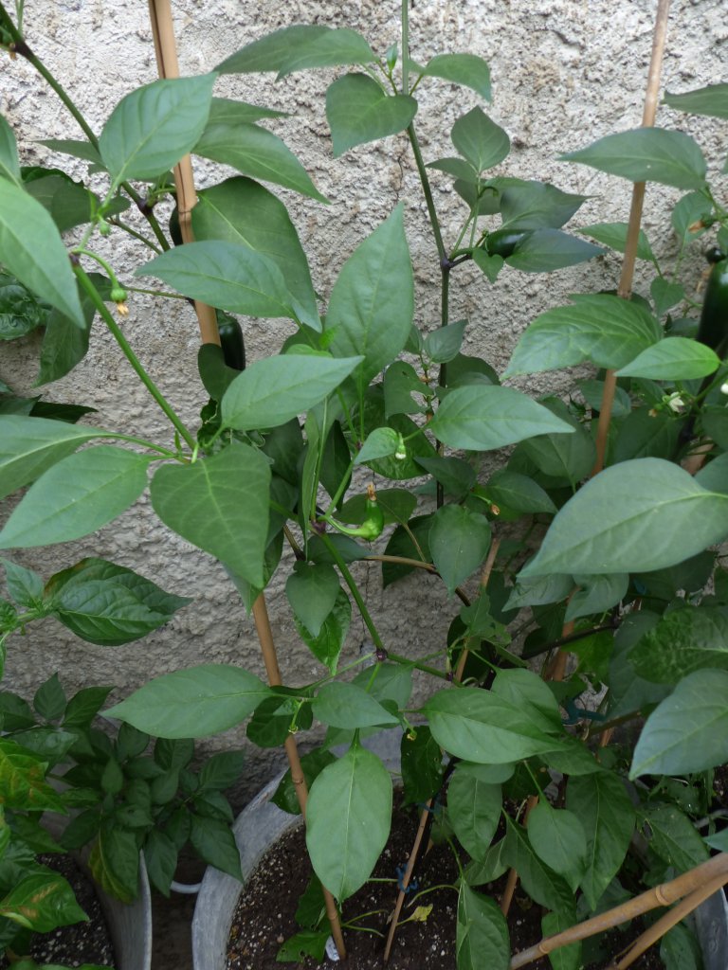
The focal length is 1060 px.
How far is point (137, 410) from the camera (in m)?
1.053
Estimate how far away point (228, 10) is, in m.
0.875
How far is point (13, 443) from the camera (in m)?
0.584
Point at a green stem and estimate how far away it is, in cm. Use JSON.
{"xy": [132, 357], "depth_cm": 59.8}
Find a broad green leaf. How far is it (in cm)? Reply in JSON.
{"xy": [373, 299], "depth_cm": 64.7}
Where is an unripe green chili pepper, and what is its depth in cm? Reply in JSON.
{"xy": [231, 340], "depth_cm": 73.3}
